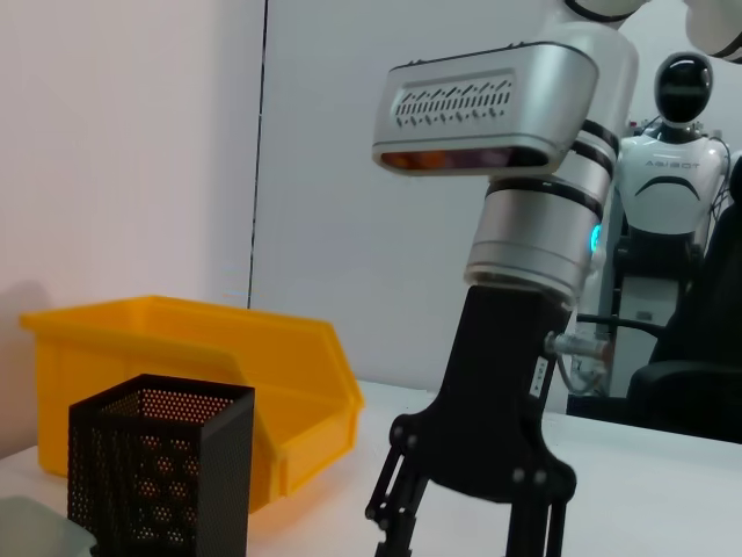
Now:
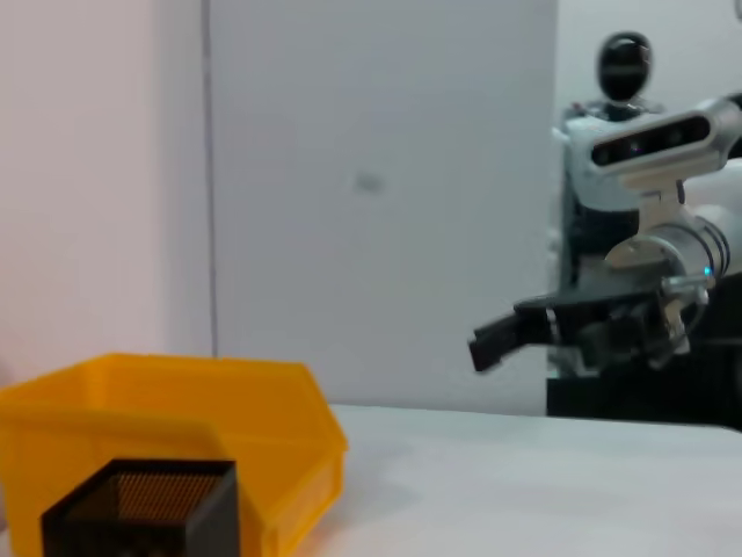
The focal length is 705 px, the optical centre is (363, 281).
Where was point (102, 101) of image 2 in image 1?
[166, 59]
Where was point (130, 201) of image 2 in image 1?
[182, 158]
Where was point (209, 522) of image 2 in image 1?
[224, 433]
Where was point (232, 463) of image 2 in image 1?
[251, 389]
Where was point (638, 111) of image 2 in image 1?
[695, 135]
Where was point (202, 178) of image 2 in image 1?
[252, 147]
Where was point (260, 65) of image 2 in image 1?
[319, 42]
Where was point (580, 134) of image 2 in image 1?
[633, 152]
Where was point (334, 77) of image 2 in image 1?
[389, 59]
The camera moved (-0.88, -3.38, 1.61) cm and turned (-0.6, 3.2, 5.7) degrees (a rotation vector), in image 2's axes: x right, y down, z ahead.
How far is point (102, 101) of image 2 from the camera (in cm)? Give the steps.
Same point in image 1: (166, 59)
Lens distortion: small
With the camera's turn undone = (166, 59) rotated by (0.6, -3.2, -5.7) degrees = (100, 70)
Shift in y = 70 - 101 = -31 px
Pixels from centre = 70 - 281 = -211 px
Depth = (focal length · move down - pixels from centre · move ahead) / shift = (705 · (-3.38) - (-211) · 1.61) / (-31) = (-2382.9 - (-339.71)) / (-31) = -2043.19 / (-31) = 65.9 cm
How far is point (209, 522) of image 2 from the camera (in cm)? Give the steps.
Same point in image 1: (224, 433)
Lens distortion: small
With the camera's turn undone = (224, 433) rotated by (0.6, -3.2, -5.7) degrees = (199, 442)
Shift in y = 442 - 522 = -80 px
Pixels from centre = 442 - 281 = 161 px
Depth = (focal length · move down - pixels from centre · move ahead) / shift = (705 · (-3.38) - 161 · 1.61) / (-80) = (-2382.9 - 259.21) / (-80) = -2642.11 / (-80) = 33.0 cm
